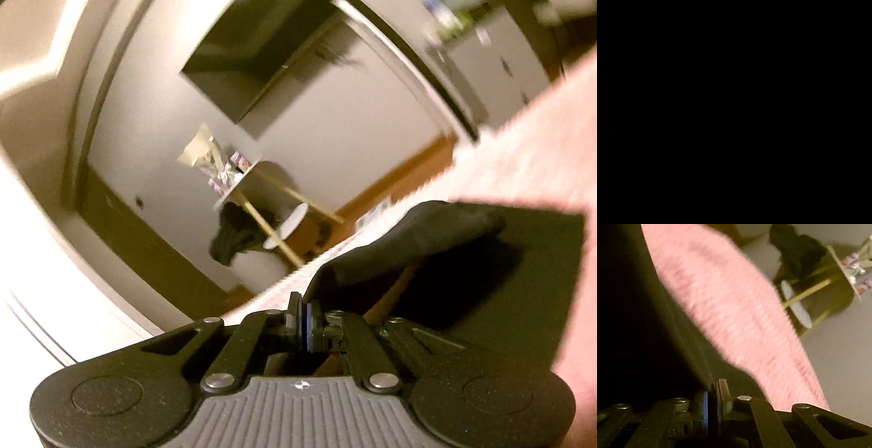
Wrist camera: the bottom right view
From the viewpoint of this photo, the pink ribbed bed cover at pixel (729, 307) is 0.5 meters away.
Looking at the spot at pixel (744, 264) and the spot at pixel (837, 297), the camera sits closer to the spot at pixel (744, 264).
Along the camera's viewing axis, the spot at pixel (858, 388) is 1.8 meters out.
As the crow flies, the spot at pixel (858, 388) to the pink ribbed bed cover at pixel (729, 307) is 1.7 meters.
In camera coordinates, the spot at pixel (851, 375) has a depth of 1.9 meters.
The estimated depth of the spot at pixel (762, 348) from the camera is 0.5 meters.
The 3D distance between the spot at pixel (851, 375) and the spot at pixel (837, 297) comes to 0.6 meters.
